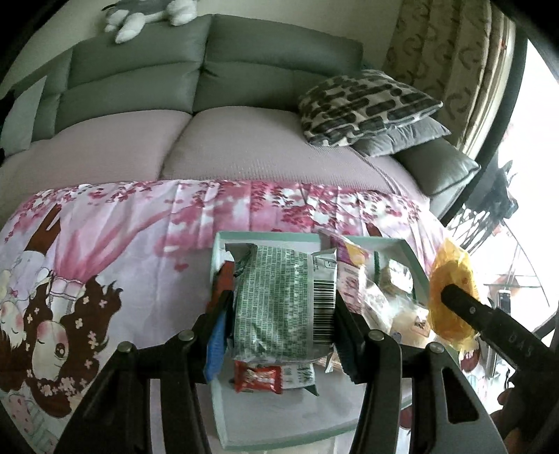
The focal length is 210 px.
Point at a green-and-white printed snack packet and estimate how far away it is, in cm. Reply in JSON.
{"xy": [280, 299], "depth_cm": 9.9}
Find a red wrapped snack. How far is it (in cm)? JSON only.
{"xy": [258, 379], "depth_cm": 13.8}
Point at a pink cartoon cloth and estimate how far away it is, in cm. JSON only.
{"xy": [104, 265], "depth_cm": 20.6}
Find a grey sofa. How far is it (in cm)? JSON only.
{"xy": [195, 139], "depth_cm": 47.1}
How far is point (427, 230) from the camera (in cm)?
39.9
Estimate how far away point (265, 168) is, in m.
0.42
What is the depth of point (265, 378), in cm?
14.0
